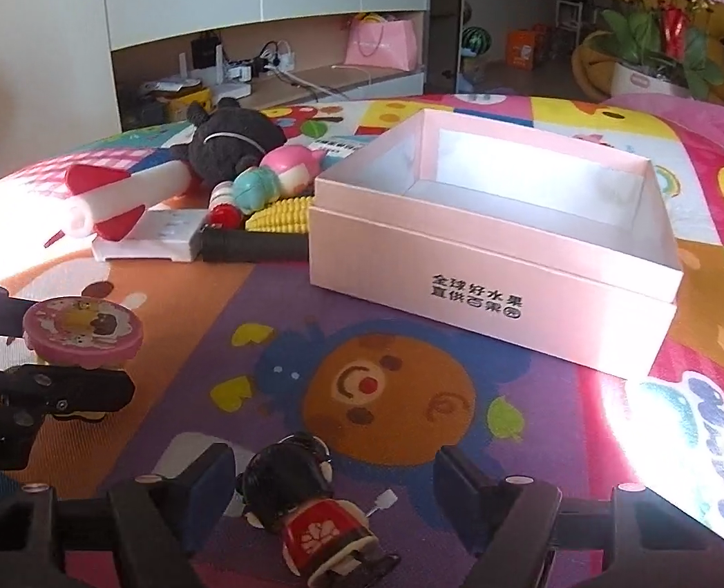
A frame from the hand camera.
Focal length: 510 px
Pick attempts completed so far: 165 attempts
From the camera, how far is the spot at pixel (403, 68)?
about 2.28 m
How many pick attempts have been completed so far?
165 attempts
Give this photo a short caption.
Toys and a pink box on a colorful mat
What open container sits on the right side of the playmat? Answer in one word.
Box
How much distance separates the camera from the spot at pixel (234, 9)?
about 1.41 m
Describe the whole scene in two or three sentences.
A colorful cartoon-patterned mat or cloth is covered with toys, including a small wind-up figure in red and black between the gripper's jaws, with an open pink box behind it. A dark plush toy, a red and white rocket-like toy and a yellow corn cob lie toward the back left. Beyond them are a shelf with a pink bag and a potted plant in a sunlit room.
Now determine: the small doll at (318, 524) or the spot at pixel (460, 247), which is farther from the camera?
the spot at pixel (460, 247)
